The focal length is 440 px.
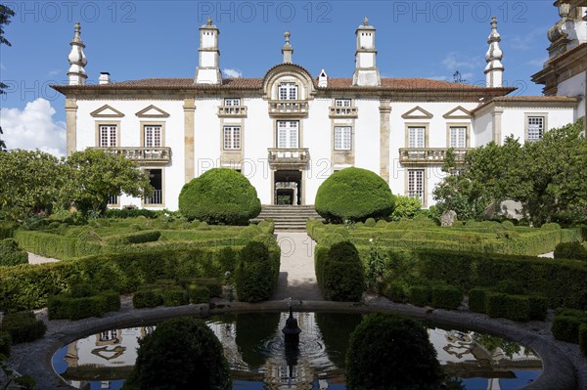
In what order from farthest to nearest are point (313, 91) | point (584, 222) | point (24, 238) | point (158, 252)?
point (313, 91), point (584, 222), point (24, 238), point (158, 252)

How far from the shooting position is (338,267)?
29.0 feet

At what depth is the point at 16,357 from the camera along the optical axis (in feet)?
19.4

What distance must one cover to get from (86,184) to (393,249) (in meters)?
16.6

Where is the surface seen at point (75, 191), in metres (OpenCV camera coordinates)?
(-9.78, -0.18, 19.84)

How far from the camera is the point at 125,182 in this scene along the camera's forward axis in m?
21.7

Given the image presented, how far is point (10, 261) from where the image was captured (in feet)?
35.1

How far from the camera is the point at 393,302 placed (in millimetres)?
9141

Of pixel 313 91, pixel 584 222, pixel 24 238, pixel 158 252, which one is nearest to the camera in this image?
pixel 158 252

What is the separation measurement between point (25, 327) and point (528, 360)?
711 centimetres

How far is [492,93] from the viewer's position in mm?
27609

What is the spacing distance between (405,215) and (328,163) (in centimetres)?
579

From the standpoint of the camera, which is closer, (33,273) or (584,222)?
(33,273)

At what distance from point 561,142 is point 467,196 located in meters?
5.07

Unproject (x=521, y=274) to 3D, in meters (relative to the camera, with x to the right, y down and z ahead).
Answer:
(4.77, 1.65, 9.23)

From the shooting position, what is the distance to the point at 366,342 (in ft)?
14.1

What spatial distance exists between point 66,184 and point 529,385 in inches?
754

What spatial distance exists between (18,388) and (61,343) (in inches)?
83.5

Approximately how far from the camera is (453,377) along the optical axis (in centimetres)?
538

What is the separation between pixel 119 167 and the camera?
21.9 meters

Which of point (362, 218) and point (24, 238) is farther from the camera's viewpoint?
point (362, 218)

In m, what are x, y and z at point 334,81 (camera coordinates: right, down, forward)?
(2.73, -7.63, 29.72)

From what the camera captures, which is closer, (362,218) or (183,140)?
(362,218)
